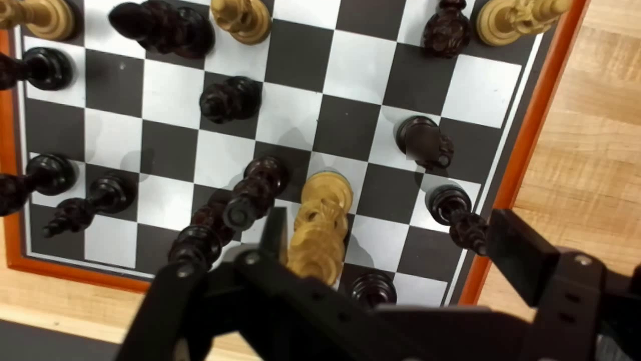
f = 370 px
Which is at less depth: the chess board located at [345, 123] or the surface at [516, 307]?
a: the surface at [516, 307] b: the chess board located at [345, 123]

b

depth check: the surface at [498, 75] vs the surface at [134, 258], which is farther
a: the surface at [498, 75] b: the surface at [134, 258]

b

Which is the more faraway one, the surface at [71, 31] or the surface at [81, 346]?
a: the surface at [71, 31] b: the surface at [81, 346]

b

